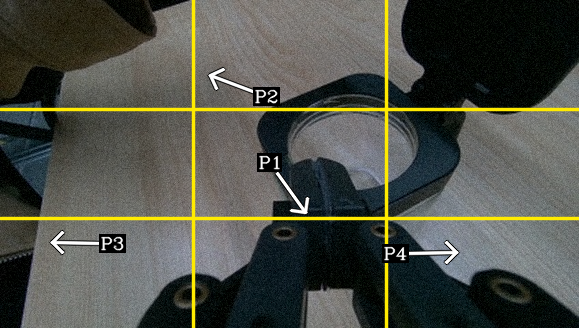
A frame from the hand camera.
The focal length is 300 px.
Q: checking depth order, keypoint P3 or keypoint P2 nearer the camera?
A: Keypoint P3.
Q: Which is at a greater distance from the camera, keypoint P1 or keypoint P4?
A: Keypoint P4.
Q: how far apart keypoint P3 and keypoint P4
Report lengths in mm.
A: 280 mm.
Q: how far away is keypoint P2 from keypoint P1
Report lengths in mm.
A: 279 mm.
